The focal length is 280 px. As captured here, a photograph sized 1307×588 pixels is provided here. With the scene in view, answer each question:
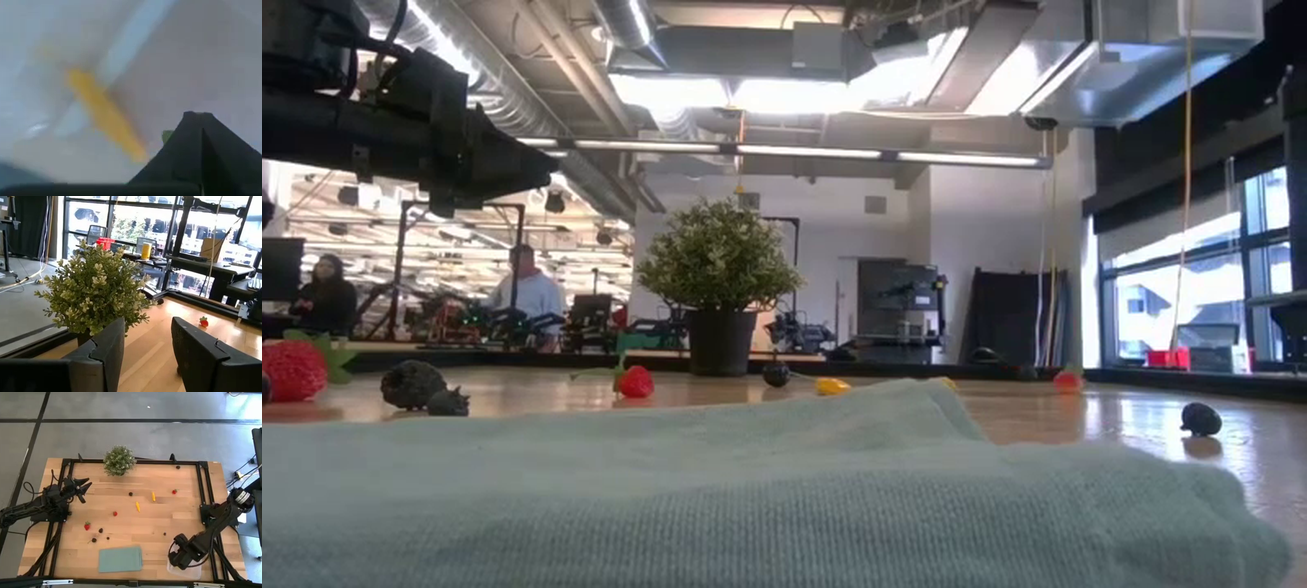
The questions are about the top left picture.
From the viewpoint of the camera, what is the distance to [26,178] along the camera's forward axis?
21.6cm

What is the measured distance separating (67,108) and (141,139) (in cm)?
4.9

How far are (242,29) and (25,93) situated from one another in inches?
5.12

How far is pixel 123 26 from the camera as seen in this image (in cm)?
14.3

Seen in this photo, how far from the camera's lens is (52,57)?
0.161 metres

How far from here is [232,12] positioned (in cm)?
12.7

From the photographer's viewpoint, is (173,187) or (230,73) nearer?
(173,187)

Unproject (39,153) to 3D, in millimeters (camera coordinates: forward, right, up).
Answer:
(201, -60, -37)

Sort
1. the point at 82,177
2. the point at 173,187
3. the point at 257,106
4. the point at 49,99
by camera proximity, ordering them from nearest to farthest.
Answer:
the point at 173,187, the point at 257,106, the point at 49,99, the point at 82,177

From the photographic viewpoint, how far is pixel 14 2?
149 mm

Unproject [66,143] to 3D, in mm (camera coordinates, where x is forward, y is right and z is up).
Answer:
(192, -41, -29)

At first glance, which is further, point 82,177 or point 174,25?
point 82,177

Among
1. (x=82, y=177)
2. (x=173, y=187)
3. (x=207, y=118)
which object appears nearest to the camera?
(x=173, y=187)

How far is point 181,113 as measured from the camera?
0.163 m

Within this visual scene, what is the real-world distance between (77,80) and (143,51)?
43mm

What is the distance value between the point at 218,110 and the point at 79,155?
0.096 m

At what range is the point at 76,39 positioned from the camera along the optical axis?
152 millimetres

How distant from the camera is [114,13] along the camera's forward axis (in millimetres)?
140

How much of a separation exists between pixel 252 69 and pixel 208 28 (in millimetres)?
33

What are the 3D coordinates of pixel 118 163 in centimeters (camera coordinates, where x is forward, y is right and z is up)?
(19.2, -0.8, -4.3)

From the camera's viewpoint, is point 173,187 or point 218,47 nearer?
point 173,187

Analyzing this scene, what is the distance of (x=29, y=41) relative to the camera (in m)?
0.159

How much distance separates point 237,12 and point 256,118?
0.211 ft
